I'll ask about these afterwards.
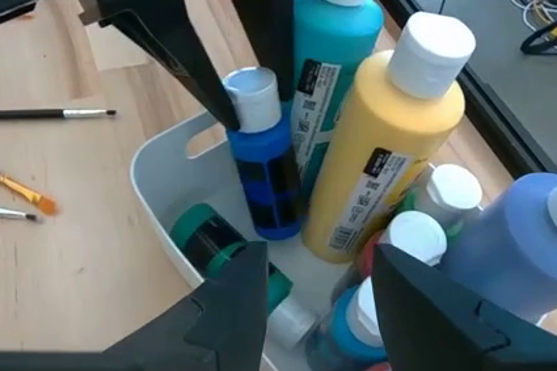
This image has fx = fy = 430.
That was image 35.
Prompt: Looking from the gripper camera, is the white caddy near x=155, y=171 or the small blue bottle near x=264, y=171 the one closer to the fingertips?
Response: The small blue bottle

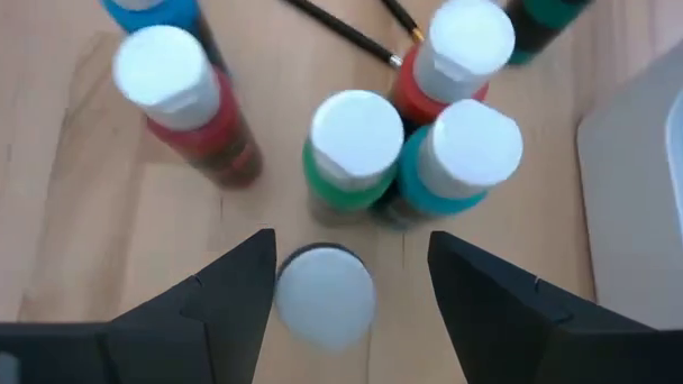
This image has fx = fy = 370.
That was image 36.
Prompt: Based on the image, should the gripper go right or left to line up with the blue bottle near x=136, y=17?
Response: Left

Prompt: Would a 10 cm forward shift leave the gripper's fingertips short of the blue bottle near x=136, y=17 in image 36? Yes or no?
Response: No

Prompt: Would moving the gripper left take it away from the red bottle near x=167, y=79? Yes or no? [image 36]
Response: No

